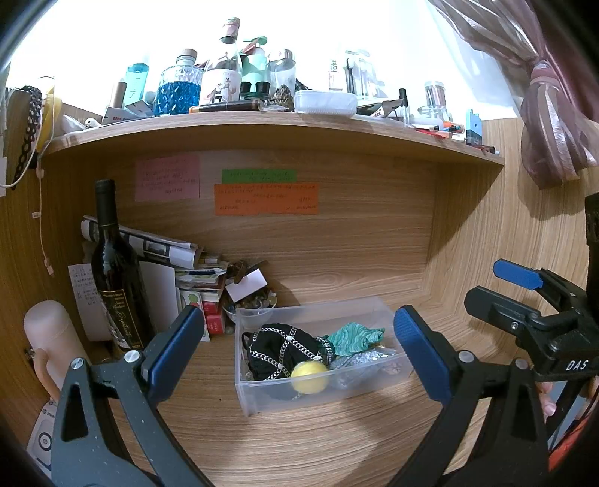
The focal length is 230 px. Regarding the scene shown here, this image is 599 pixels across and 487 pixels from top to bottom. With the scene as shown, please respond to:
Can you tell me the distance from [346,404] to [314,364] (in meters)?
0.08

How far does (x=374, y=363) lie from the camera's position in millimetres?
245

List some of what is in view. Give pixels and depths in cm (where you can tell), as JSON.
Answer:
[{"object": "curtain", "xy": [554, 124]}, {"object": "dark wine bottle", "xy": [116, 277], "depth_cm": 20.7}, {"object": "shelf", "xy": [262, 124], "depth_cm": 20.8}, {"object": "clear plastic bin", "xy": [258, 393]}, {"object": "green cloth", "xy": [356, 337], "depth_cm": 29.1}, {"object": "pink cup", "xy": [49, 337]}]

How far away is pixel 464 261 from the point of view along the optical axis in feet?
1.37

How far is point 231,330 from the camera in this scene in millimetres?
397

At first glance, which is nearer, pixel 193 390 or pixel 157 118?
pixel 157 118

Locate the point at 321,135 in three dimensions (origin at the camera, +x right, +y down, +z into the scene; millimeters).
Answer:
(28, -135, 269)

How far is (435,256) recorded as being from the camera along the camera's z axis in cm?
51.7

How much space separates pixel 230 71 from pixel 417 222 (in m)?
0.51

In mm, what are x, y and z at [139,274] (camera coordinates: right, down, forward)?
(-208, 42, 246)

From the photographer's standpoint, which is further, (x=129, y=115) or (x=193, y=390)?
(x=193, y=390)

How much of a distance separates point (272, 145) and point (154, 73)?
0.33 meters

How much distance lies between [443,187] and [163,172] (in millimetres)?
624

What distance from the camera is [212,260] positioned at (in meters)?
0.40

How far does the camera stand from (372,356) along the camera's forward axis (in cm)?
26.6

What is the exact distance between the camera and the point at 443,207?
480mm

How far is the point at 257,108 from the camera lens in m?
0.20

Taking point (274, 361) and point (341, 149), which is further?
point (341, 149)
